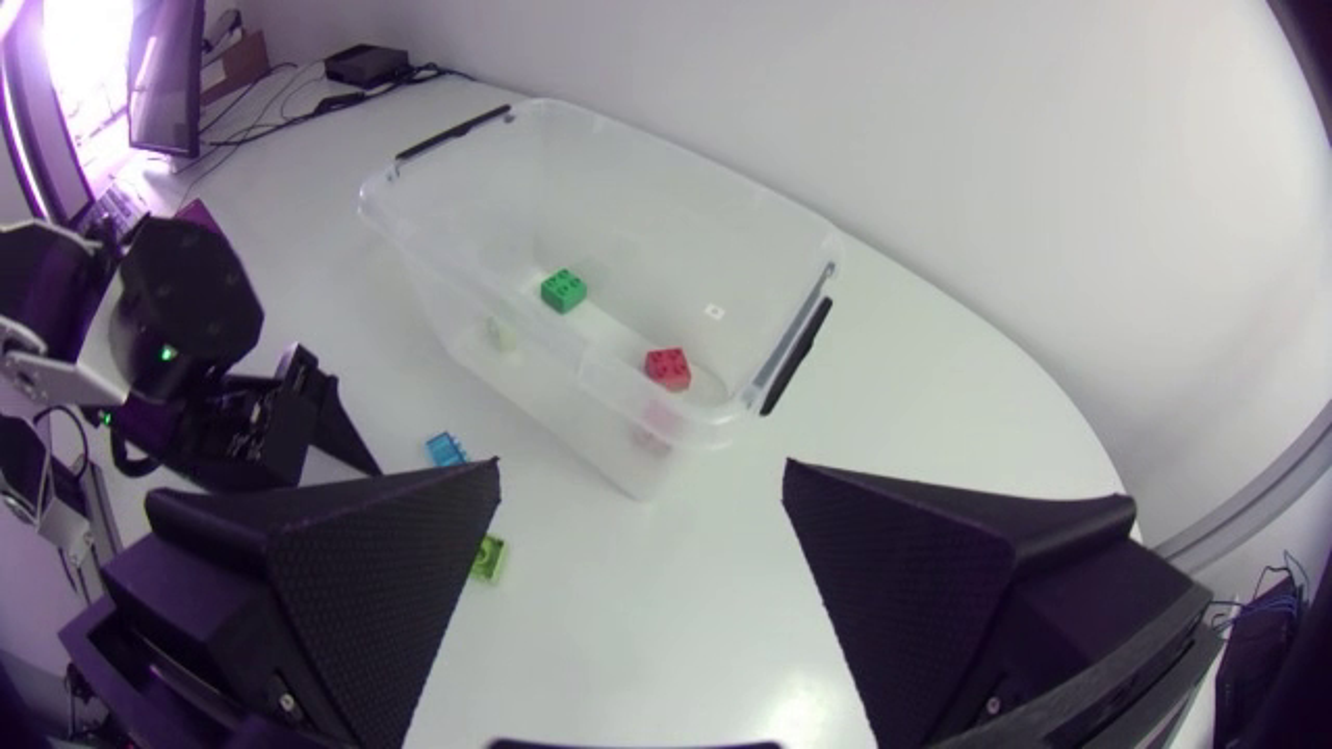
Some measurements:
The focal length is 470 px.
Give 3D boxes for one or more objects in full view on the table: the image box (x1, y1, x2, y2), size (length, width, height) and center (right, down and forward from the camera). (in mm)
- clear plastic storage bin: [360, 100, 843, 497]; [285, 194, 177]; [-58, -54, 335] mm

